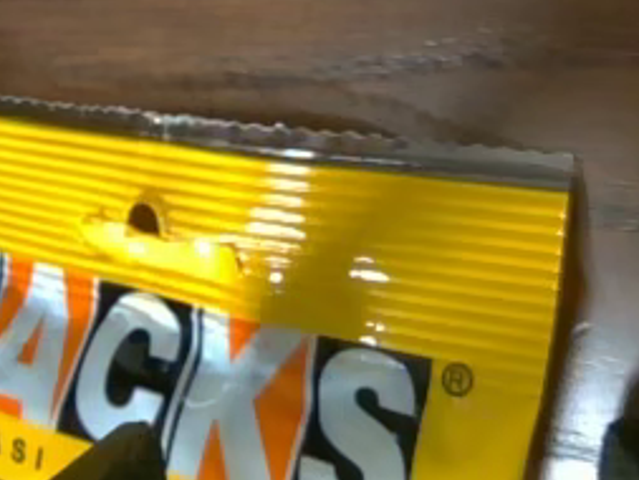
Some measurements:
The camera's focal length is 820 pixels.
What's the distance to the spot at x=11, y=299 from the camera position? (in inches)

4.9

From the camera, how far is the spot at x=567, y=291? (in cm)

9.2

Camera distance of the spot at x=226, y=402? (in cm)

10.5

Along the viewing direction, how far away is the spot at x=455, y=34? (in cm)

8.8

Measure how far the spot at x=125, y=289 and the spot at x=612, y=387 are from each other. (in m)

0.064

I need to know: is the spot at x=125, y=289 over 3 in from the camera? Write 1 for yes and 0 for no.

1

